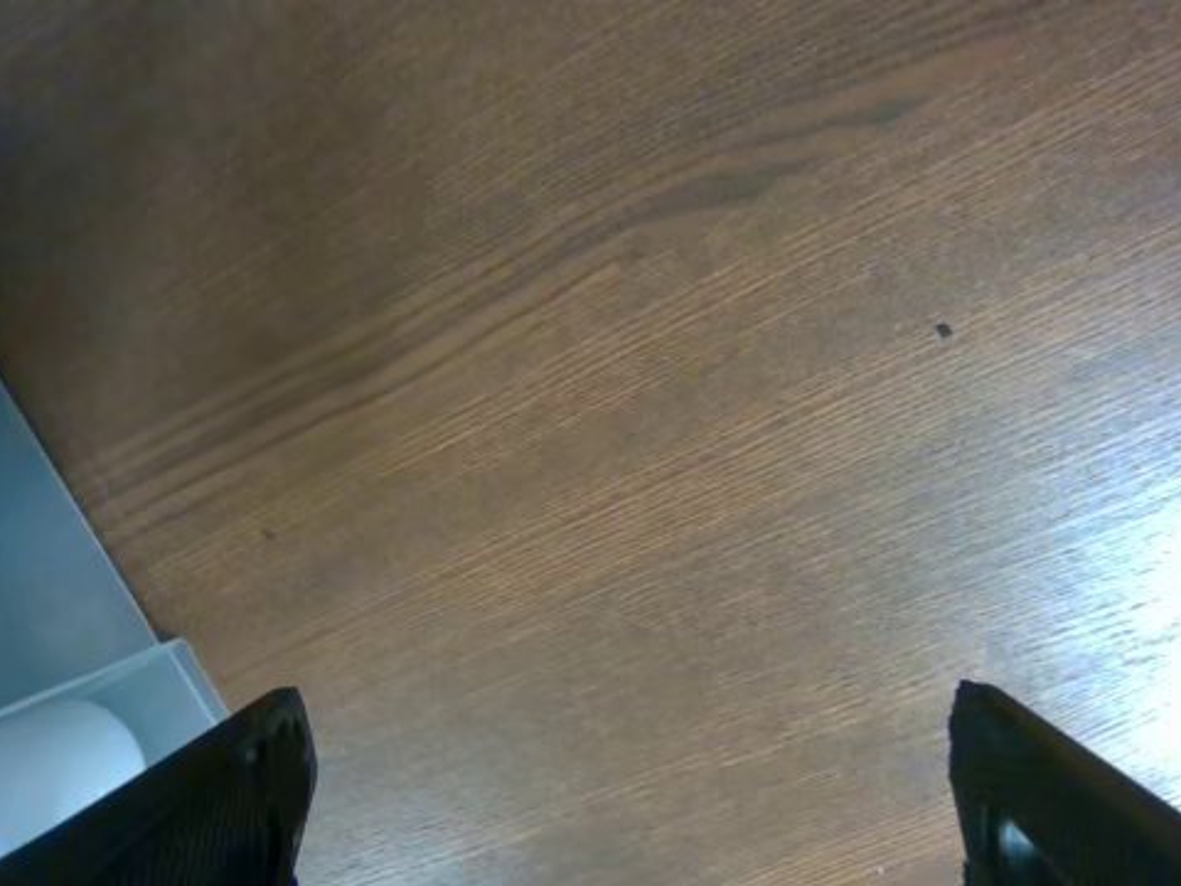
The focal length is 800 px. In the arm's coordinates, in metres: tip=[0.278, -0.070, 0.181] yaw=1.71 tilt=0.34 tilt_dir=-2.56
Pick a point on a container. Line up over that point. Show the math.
Container: pixel (15, 697)
Where the gripper would land: (696, 473)
Error right in the image ~ -0.291 m
Error up in the image ~ -0.108 m
Image right, in the arm's axes = (cos(yaw), sin(yaw)) = (cos(1.71), sin(1.71)) = (-0.139, 0.990)
Image up, in the arm's axes = (-sin(yaw), cos(yaw)) = (-0.990, -0.139)
Move = error right * image right + error up * image up = -0.291 * (-0.139, 0.990) + (-0.108) * (-0.990, -0.139) = (0.147, -0.273) m
Target = tip + move = (0.278, -0.070) + (0.147, -0.273) = (0.425, -0.343) m
Distance to move = sqrt(0.147**2 + (-0.273)**2) = 0.310 m
Already lined up (within 0.02 m)? 0.310 >= 0.02, so no
